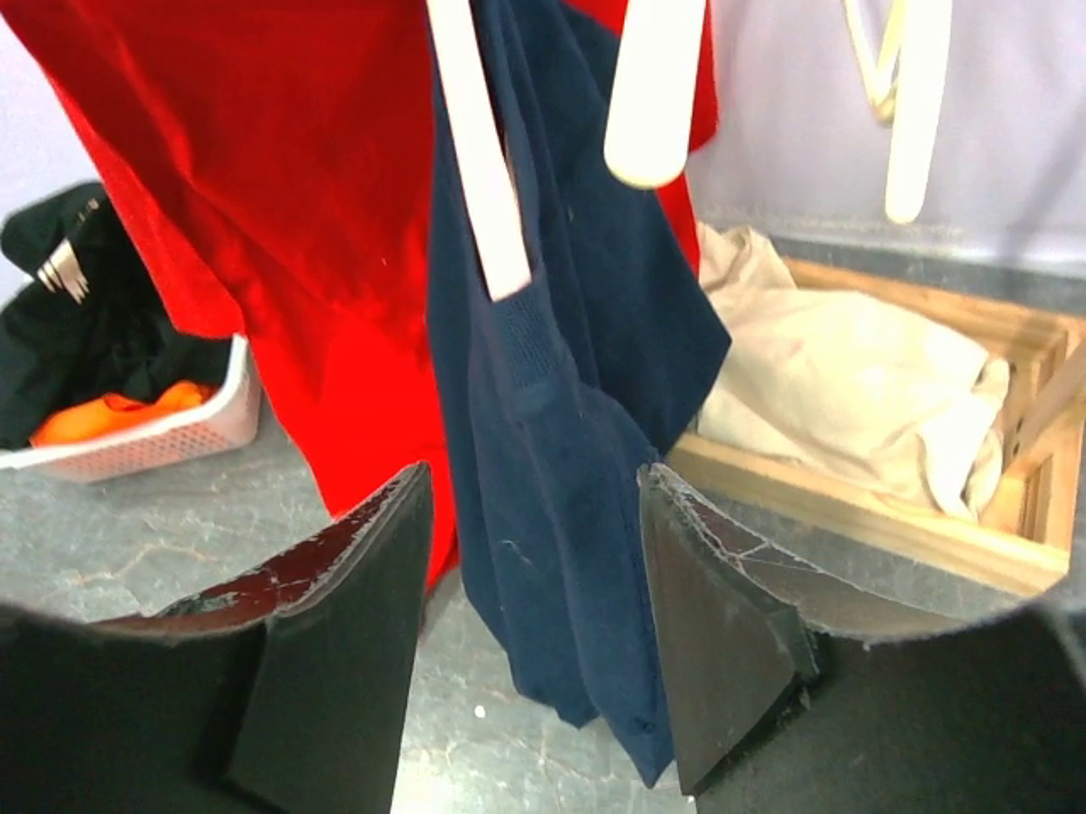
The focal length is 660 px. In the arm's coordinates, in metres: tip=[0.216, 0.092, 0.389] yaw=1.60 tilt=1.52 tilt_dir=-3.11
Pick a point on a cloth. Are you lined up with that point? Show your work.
Cloth: at (842, 382)
Going straight down, the gripper lands at: (630, 753)
Offset right in the image ~ 0.189 m
Offset up in the image ~ 0.241 m
Image right, in the arm's axes = (cos(yaw), sin(yaw)) = (cos(1.60), sin(1.60)) = (-0.029, 1.000)
Image up, in the arm's axes = (-sin(yaw), cos(yaw)) = (-1.000, -0.029)
Move = offset right * image right + offset up * image up = 0.189 * (-0.029, 1.000) + 0.241 * (-1.000, -0.029) = (-0.246, 0.182) m
Target = tip + move = (0.216, 0.092) + (-0.246, 0.182) = (-0.030, 0.274) m
Distance to move = sqrt((-0.246)**2 + 0.182**2) = 0.306 m
Lined up (within 0.02 m)? 0.306 >= 0.02, so no
